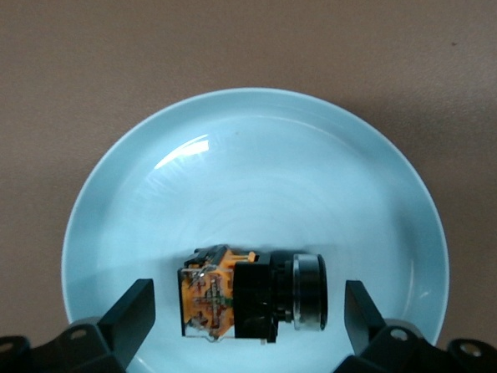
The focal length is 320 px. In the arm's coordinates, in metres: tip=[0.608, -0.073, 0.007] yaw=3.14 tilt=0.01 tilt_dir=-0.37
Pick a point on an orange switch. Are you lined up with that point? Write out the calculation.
Orange switch: pixel (251, 298)
Going straight down, the gripper lands at: (249, 298)
Offset right in the picture ~ 0.003 m
Offset up in the picture ~ 0.010 m
Picture right, in the arm's axes = (cos(yaw), sin(yaw)) = (cos(3.14), sin(3.14)) = (-1.000, 0.002)
Picture up, in the arm's axes = (-sin(yaw), cos(yaw)) = (-0.002, -1.000)
Move = offset right * picture right + offset up * picture up = 0.003 * (-1.000, 0.002) + 0.010 * (-0.002, -1.000) = (-0.003, -0.010) m
New position = tip + move = (0.608, -0.073) + (-0.003, -0.010) = (0.605, -0.083) m
Length of the move = sqrt((-0.003)**2 + (-0.010)**2) = 0.010 m
Lined up (within 0.02 m)? 0.010 < 0.02, so yes
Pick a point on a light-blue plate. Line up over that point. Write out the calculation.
Light-blue plate: pixel (251, 139)
Going straight down, the gripper lands at: (249, 298)
Offset right in the picture ~ 0.003 m
Offset up in the picture ~ 0.080 m
Picture right, in the arm's axes = (cos(yaw), sin(yaw)) = (cos(3.14), sin(3.14)) = (-1.000, 0.002)
Picture up, in the arm's axes = (-sin(yaw), cos(yaw)) = (-0.002, -1.000)
Move = offset right * picture right + offset up * picture up = 0.003 * (-1.000, 0.002) + 0.080 * (-0.002, -1.000) = (-0.003, -0.080) m
New position = tip + move = (0.608, -0.073) + (-0.003, -0.080) = (0.605, -0.153) m
Length of the move = sqrt((-0.003)**2 + (-0.080)**2) = 0.080 m
Lined up to begin with (within 0.02 m)? 0.080 >= 0.02, so no
